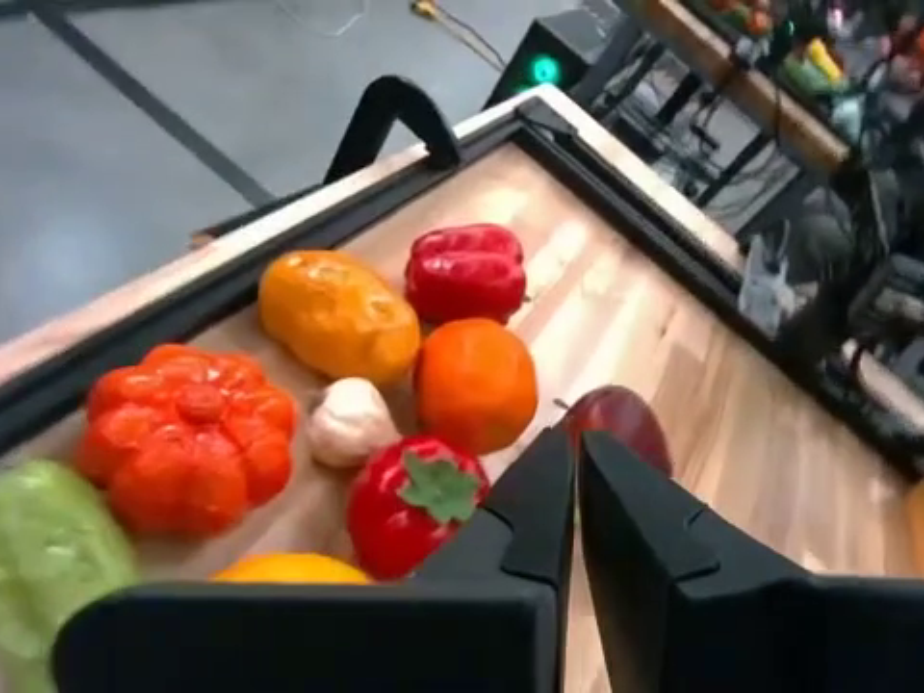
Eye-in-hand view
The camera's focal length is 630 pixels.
Were the green pepper near (39, 547) exchanged with an item placed at the very middle of the picture, in which direction, left or right, would the green pepper near (39, 547) be carried?
Right

If every pixel's y were replaced by height minus y, which side would the green pepper near (39, 547) land on, left or right?
Left

